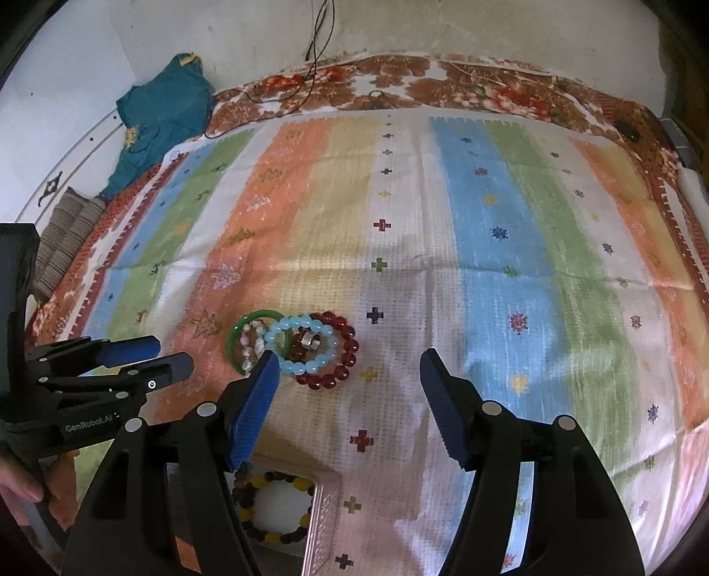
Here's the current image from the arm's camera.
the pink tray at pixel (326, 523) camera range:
138 millimeters
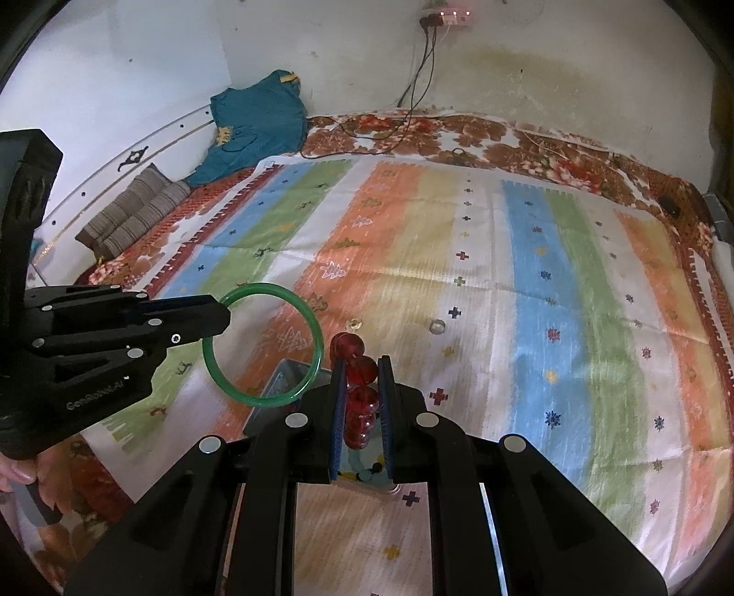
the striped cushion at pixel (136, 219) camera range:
603 millimeters
